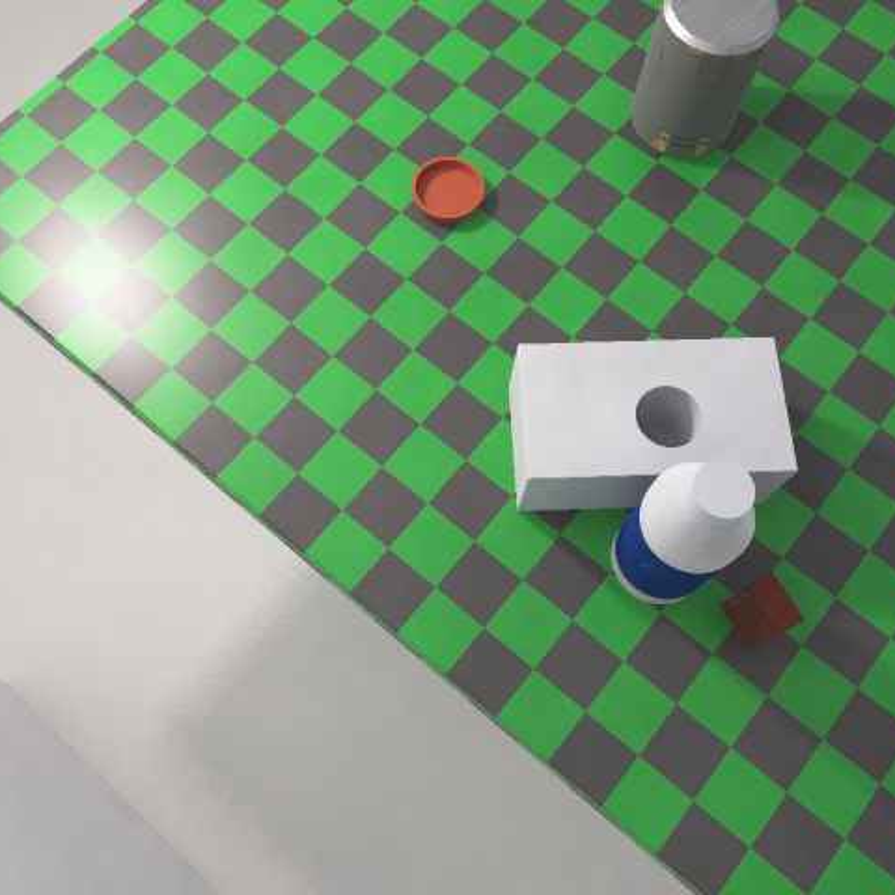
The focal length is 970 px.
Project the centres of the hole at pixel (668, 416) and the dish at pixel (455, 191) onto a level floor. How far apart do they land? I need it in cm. 23.4
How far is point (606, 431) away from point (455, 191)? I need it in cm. 23.3
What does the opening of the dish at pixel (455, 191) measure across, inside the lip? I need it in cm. 4.6
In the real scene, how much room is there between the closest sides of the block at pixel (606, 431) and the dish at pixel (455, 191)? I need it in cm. 12.9
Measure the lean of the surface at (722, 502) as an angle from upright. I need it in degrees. 90
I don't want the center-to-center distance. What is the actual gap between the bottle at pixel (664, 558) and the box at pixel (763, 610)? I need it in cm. 1.7
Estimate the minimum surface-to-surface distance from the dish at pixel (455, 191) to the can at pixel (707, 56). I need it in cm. 12.2
